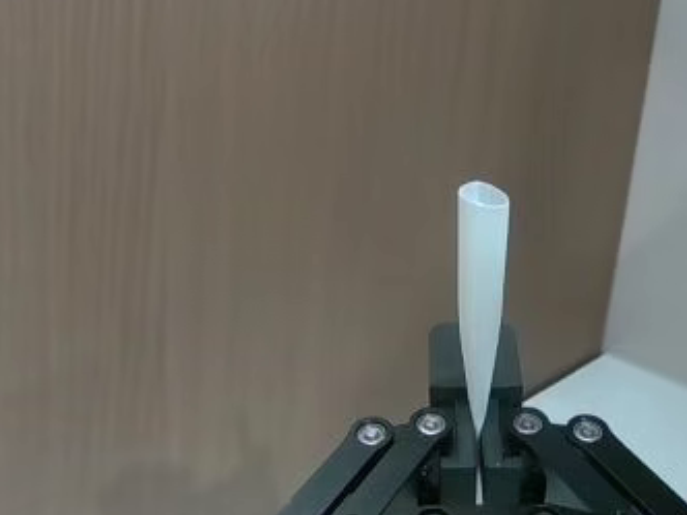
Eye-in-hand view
What distance separates the surface at x=611, y=466 from the camera?
Options: 11.5in | 1.5in | 3.0in | 5.9in
5.9in
the surface at x=232, y=145 further than 35in from cam
Options: No | Yes
No
What's the range from the camera to the surface at x=574, y=470?
Options: 6.0in | 1.9in | 1.0in | 3.3in
6.0in
Tell me how far into the scene the surface at x=652, y=228 sits, measured from the camera.
Options: 32.3in | 52.4in
32.3in
the depth at the surface at x=104, y=373?
Options: 3.9in | 17.4in | 8.3in
17.4in
